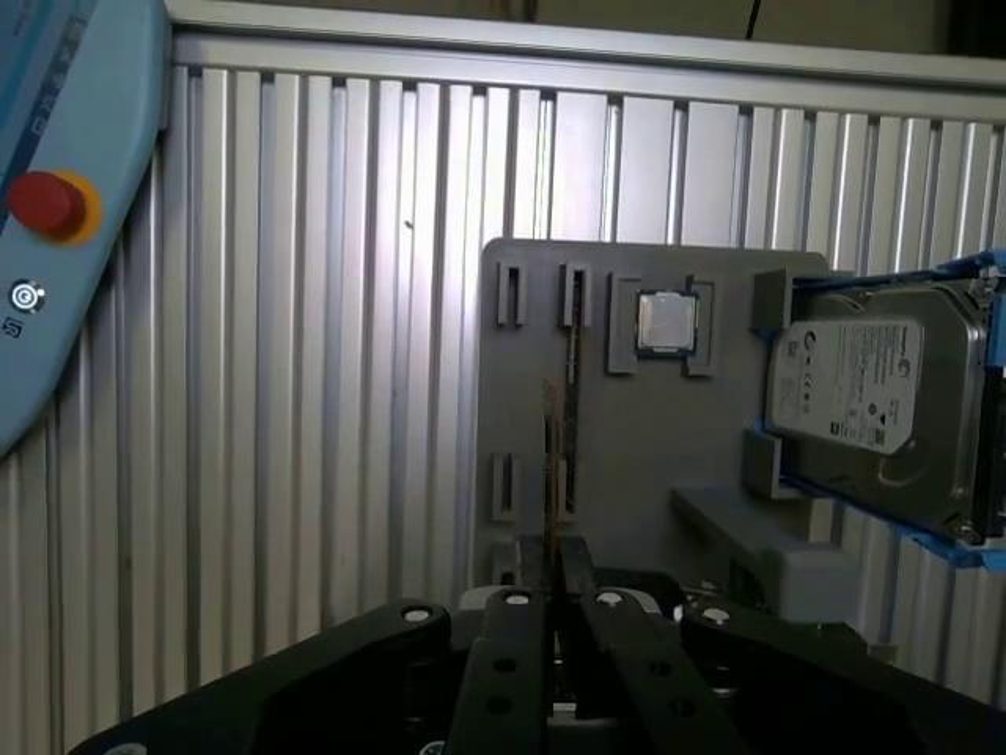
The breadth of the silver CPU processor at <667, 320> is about 3.4 cm.
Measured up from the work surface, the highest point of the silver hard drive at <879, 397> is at 15.6 cm.
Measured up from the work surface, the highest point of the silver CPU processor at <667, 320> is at 2.0 cm.
